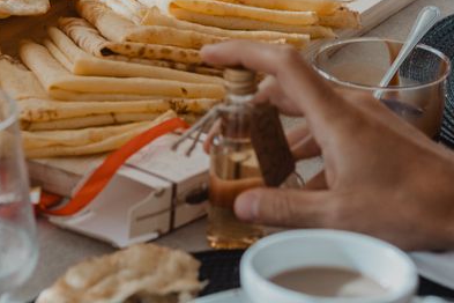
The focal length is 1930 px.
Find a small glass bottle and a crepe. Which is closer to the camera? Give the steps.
Small glass bottle: at (236, 163), depth ≈ 118.1 cm
Crepe: at (77, 110), depth ≈ 131.7 cm
Compare the depths: 118.1 < 131.7
Closer to the camera: small glass bottle
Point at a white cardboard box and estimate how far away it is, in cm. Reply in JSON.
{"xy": [133, 192], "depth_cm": 126.0}
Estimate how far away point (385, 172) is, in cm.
115.3
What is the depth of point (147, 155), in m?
1.27
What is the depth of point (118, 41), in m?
1.41
